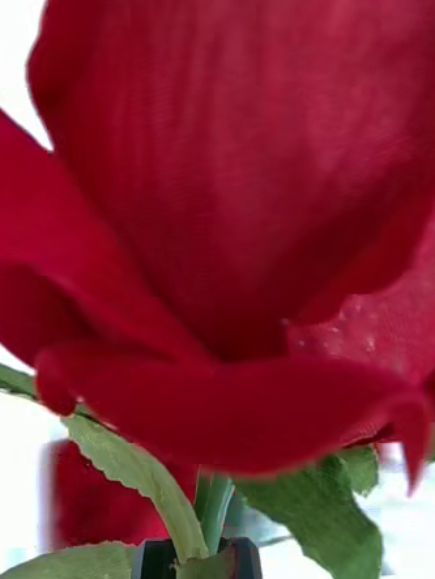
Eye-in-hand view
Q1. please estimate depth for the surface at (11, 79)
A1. 26.8 centimeters

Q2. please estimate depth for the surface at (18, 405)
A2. 27.1 centimeters

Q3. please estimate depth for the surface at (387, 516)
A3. 37.4 centimeters

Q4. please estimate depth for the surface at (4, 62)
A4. 26.7 centimeters

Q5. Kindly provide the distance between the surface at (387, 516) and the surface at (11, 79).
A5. 37.7 centimeters

